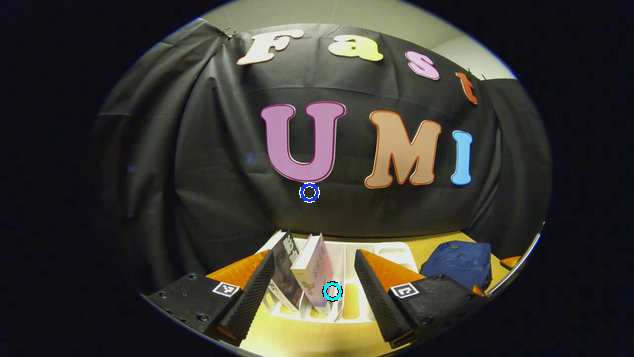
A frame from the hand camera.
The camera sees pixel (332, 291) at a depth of 365 millimetres.
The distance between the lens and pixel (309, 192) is 616 millimetres.
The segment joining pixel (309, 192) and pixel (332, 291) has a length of 417 millimetres.
